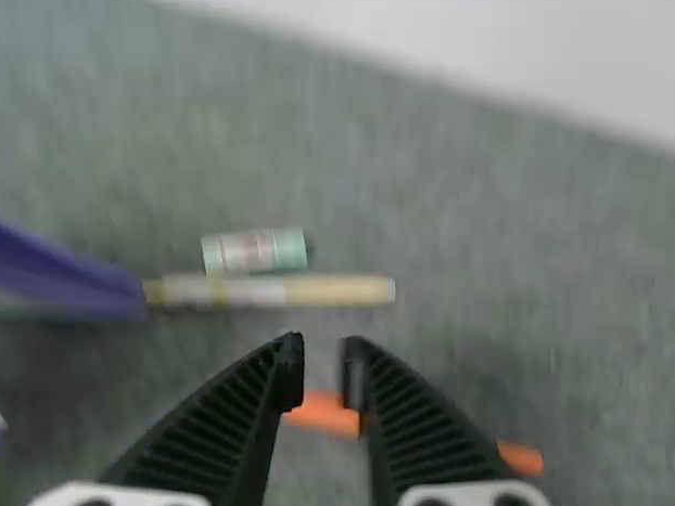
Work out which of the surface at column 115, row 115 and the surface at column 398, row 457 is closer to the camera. The surface at column 398, row 457.
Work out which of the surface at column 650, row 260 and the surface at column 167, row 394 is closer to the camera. The surface at column 167, row 394.
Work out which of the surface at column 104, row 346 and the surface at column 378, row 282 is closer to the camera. The surface at column 104, row 346.
